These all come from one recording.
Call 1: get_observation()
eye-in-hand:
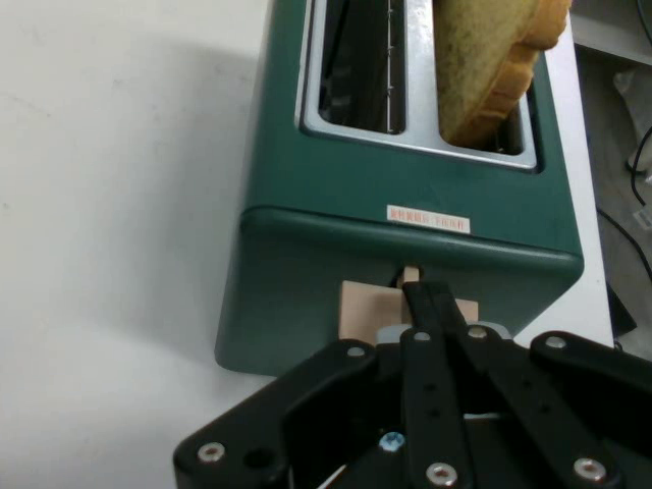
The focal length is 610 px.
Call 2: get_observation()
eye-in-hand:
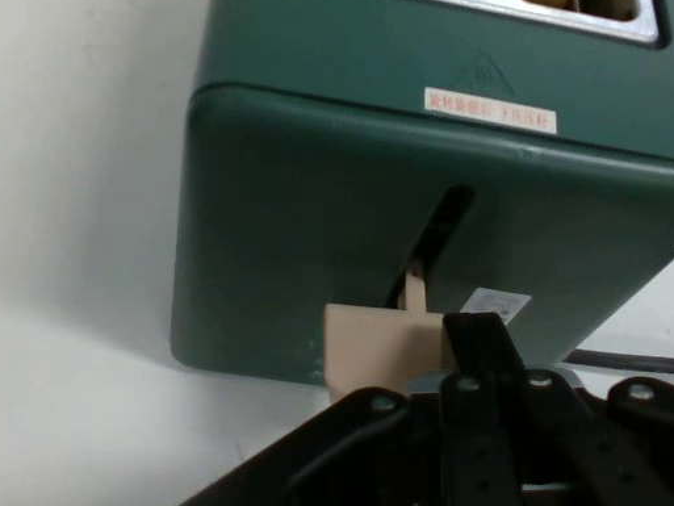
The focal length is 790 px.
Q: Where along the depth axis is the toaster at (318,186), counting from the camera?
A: The camera is 19.3 cm from the toaster at (318,186).
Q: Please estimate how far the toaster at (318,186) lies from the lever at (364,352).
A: 4.7 cm or so.
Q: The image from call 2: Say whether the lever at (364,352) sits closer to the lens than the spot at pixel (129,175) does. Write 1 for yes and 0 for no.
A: 1
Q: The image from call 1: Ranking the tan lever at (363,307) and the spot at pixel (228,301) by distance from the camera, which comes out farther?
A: I think the spot at pixel (228,301).
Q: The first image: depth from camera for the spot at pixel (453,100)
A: Estimated at 29.8 cm.
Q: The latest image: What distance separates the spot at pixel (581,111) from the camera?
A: 19.0 cm.
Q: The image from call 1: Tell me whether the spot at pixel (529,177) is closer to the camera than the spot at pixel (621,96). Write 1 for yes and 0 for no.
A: 1
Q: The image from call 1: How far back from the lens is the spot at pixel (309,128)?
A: Somewhere near 23.7 cm.
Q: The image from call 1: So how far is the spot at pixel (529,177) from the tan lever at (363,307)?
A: That's roughly 9.1 cm.
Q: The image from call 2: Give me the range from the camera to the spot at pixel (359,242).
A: Somewhere near 21.5 cm.
